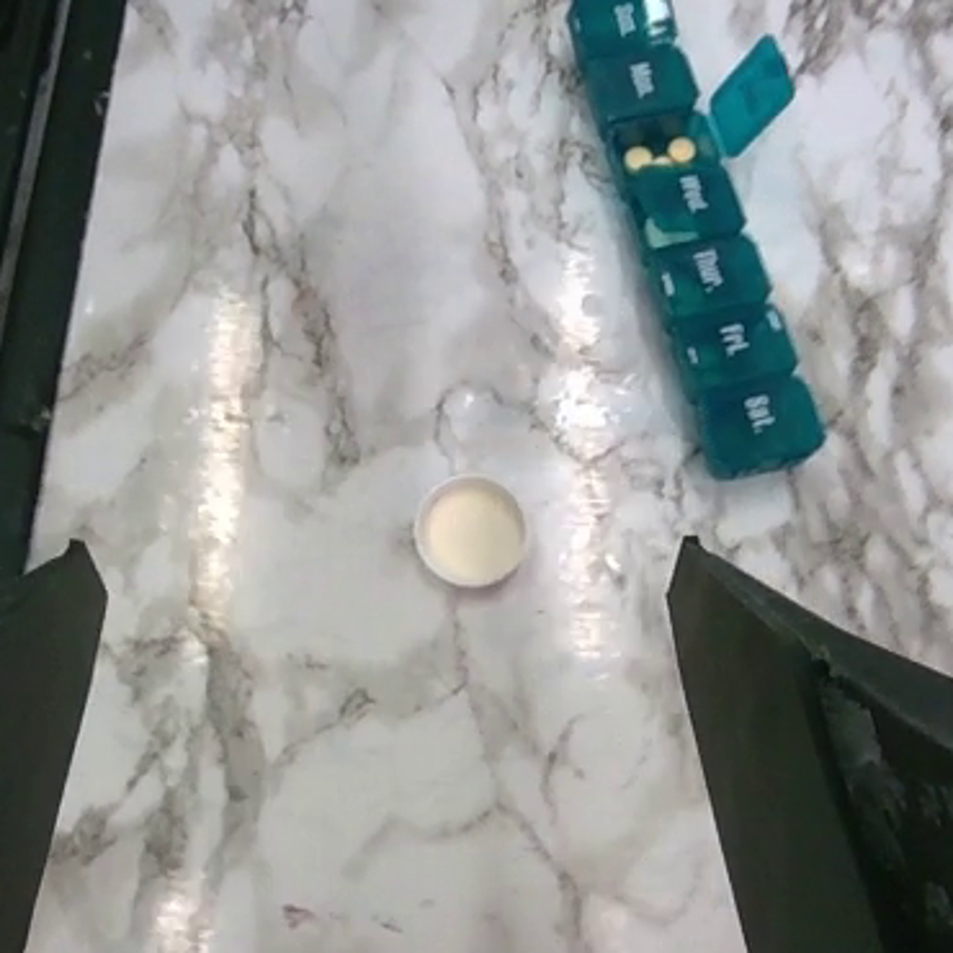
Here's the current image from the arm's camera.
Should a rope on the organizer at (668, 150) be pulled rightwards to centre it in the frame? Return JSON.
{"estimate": "no"}
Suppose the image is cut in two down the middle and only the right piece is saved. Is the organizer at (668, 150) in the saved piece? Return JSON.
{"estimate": "yes"}
